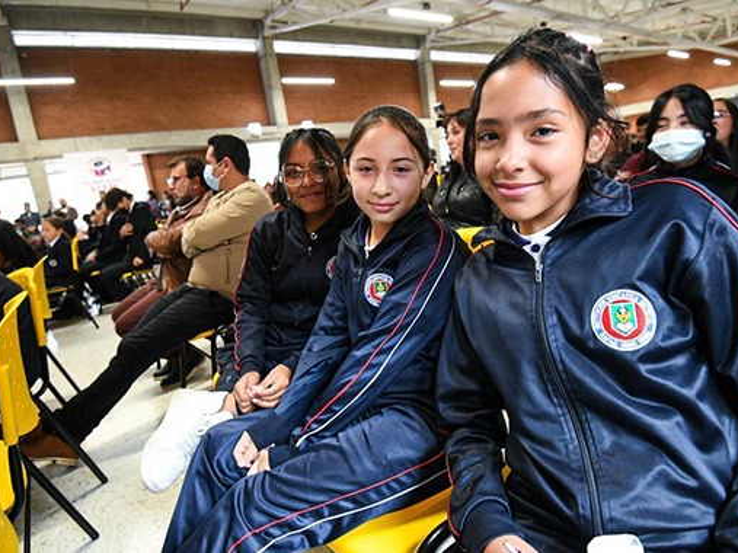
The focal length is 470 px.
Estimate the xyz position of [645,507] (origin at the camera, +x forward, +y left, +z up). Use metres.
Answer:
(0.73, -0.43, -0.36)

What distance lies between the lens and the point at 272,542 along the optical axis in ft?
3.32

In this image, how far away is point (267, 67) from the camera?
1178 centimetres

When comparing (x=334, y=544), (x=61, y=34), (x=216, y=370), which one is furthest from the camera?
(x=61, y=34)

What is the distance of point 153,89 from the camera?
1074 centimetres

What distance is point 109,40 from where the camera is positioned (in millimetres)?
9909

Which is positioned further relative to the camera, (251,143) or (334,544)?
(251,143)

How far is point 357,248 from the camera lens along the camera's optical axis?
1388 mm

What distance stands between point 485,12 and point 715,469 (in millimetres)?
13932

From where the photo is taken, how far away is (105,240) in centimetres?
595

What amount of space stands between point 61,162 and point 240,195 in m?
9.75

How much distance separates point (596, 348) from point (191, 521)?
998 mm

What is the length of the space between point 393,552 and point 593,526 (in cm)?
40

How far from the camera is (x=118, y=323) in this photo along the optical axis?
3.13 metres

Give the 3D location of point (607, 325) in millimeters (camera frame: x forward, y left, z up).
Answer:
(788, -395, -81)

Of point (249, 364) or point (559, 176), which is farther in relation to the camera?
point (249, 364)

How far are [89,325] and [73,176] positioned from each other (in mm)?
5798

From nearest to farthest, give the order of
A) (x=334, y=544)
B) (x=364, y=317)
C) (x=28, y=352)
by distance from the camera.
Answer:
(x=334, y=544), (x=364, y=317), (x=28, y=352)

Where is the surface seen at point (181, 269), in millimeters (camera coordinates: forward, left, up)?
(3000, 1195, 42)

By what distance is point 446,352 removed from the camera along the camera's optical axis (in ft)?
3.31

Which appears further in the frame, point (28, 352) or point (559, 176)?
point (28, 352)

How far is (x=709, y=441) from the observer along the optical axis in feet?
2.46

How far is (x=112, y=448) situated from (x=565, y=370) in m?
2.60
